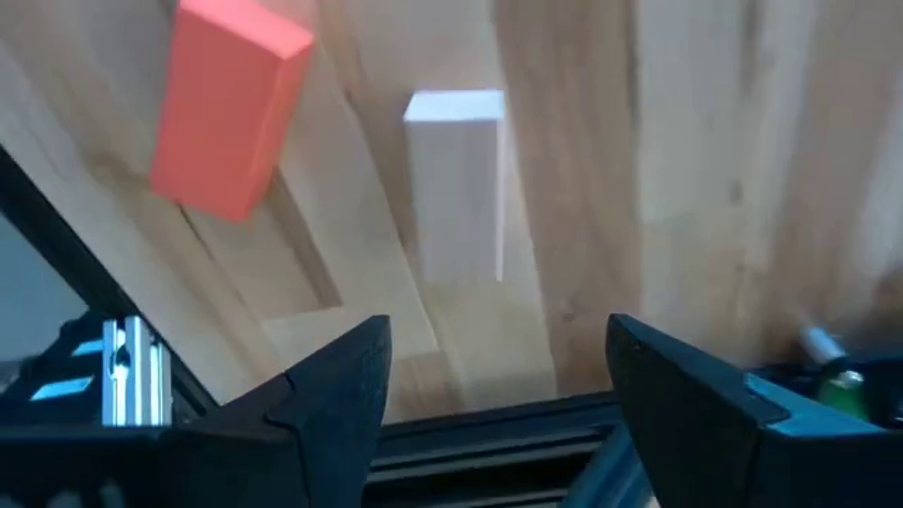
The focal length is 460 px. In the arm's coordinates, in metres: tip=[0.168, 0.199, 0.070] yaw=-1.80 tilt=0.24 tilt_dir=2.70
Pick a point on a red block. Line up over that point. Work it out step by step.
Red block: at (226, 107)
Spot straight below the gripper: (498, 188)
Error right in the image ≈ -0.078 m
Error up in the image ≈ 0.040 m
Image right, in the arm's axes = (cos(yaw), sin(yaw)) = (cos(-1.80), sin(-1.80)) = (-0.227, -0.974)
Image up, in the arm's axes = (-sin(yaw), cos(yaw)) = (0.974, -0.227)
Move = error right × image right + error up × image up = -0.078 × (-0.227, -0.974) + 0.040 × (0.974, -0.227) = (0.057, 0.067) m
Goal = tip + move = (0.168, 0.199) + (0.057, 0.067) = (0.225, 0.266) m
Distance to move = √(0.057² + 0.067²) = 0.088 m
Lined up already (within 0.02 m)? 0.088 ≥ 0.02, so no
